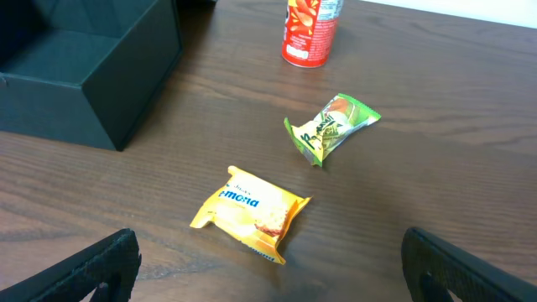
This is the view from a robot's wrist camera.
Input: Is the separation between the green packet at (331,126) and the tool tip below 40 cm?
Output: yes
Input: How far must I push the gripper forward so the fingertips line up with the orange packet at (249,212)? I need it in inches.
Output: 3.7 in
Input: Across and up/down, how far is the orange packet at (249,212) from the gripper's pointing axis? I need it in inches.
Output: 0.5 in to the left, 2.2 in down
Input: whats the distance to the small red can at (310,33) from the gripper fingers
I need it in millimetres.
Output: 299 mm
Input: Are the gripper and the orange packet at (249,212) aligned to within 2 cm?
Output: no
